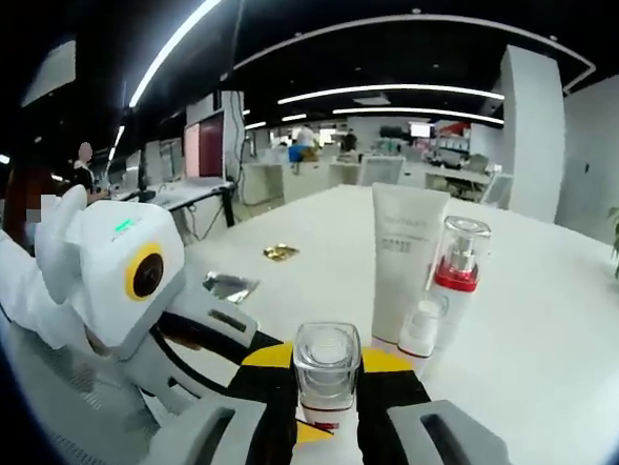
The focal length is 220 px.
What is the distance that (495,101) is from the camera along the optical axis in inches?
117.11

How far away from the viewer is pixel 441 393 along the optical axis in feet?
0.500

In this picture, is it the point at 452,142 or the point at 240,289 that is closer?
the point at 240,289

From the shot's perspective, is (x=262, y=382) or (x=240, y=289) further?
(x=240, y=289)

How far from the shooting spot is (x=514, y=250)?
1.300 ft

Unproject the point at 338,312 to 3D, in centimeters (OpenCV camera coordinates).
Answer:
(4.0, 11.3, 29.7)

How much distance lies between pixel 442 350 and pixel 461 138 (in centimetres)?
553.4

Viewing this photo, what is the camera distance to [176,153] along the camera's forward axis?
4293 millimetres

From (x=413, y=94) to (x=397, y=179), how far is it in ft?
12.001

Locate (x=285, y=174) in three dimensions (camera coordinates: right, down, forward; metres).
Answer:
(-0.355, -0.839, 3.124)

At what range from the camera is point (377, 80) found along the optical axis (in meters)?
3.659

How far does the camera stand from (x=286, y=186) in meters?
3.176

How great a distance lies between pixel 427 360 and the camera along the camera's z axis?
0.423 feet

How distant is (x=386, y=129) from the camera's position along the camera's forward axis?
15.170 ft

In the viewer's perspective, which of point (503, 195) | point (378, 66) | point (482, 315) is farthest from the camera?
point (378, 66)

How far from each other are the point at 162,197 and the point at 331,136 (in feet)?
16.383

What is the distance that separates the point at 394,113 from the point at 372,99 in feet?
2.015

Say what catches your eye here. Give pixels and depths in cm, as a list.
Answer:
- silver wrapper (228, 287): 36.7 cm
